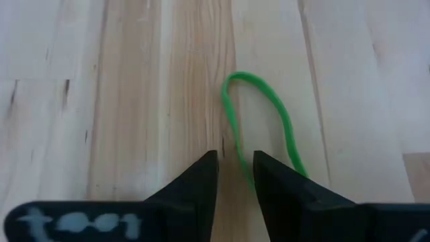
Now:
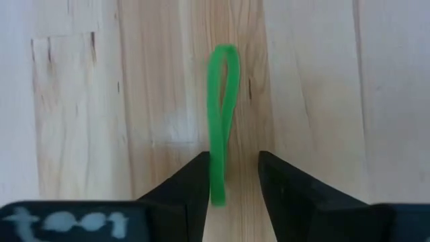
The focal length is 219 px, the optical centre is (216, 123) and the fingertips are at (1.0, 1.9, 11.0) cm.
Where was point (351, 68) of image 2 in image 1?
[315, 134]
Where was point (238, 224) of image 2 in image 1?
out of view
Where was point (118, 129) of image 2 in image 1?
[77, 180]
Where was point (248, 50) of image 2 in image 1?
[222, 114]
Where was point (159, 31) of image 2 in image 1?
[137, 86]
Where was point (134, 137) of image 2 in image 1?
[94, 191]
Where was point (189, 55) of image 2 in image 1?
[165, 111]
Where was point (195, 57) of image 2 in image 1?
[170, 114]
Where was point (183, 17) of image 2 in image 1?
[163, 77]
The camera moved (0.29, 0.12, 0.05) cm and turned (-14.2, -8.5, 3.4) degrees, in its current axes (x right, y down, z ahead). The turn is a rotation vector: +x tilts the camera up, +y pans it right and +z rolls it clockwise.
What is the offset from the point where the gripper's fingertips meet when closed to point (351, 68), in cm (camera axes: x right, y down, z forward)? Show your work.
Match in image 1: (315, 134)
Lens distortion: small
With the camera's turn undone = (315, 134) rotated by (14.2, 8.5, -3.4) degrees = (359, 70)
Shift in x = 359 − 351 = 8 px, too small to triangulate
Depth ≈ 10.7 cm
Right of the camera = (x − centre x) × depth ÷ focal length = (351 − 216) × 10.7 ÷ 219 = 6.6 cm
Down from the camera = (y − centre y) × depth ÷ focal length = (68 − 123) × 10.7 ÷ 219 = -2.7 cm
From the fingertips = (right, down, depth) − fingertips = (6.6, -2.7, 10.7) − (1.0, 1.9, 11.0) = (5.6, -4.6, -0.3) cm
Would closing now pinch that exact spot? no
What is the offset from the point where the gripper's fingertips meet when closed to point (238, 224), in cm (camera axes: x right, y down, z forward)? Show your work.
Match in image 1: out of view, so can't triangulate
Depth ≈ 11.1 cm
Right of the camera = (x − centre x) × depth ÷ focal length = (238 − 216) × 11.1 ÷ 219 = 1.1 cm
Down from the camera = (y − centre y) × depth ÷ focal length = (224 − 123) × 11.1 ÷ 219 = 5.1 cm
From the fingertips = (right, down, depth) − fingertips = (1.1, 5.1, 11.1) − (1.0, 1.9, 11.0) = (0.1, 3.2, 0.1) cm
Would closing now pinch that exact spot? no
